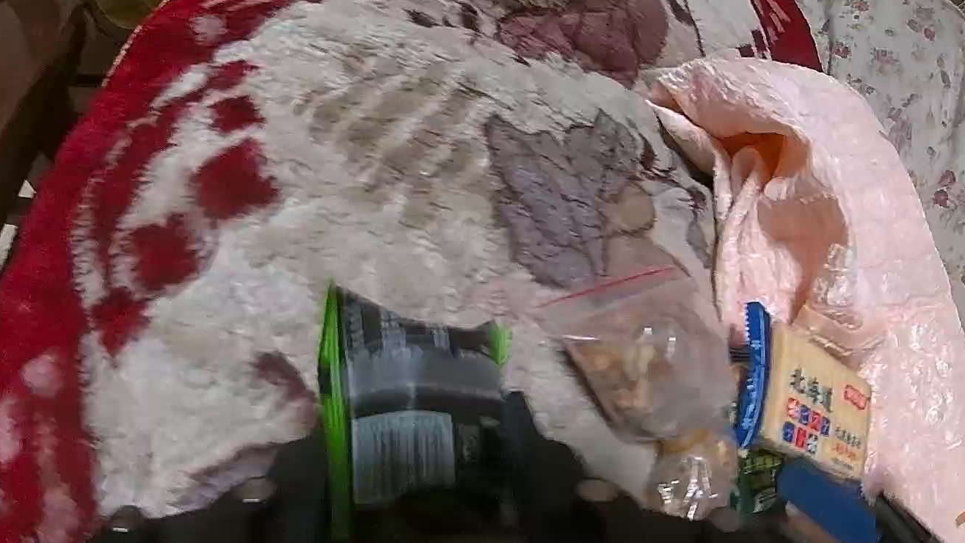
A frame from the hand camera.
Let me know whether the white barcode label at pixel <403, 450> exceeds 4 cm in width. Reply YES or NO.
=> NO
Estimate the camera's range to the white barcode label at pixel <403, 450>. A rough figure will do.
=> Approximately 0.09 m
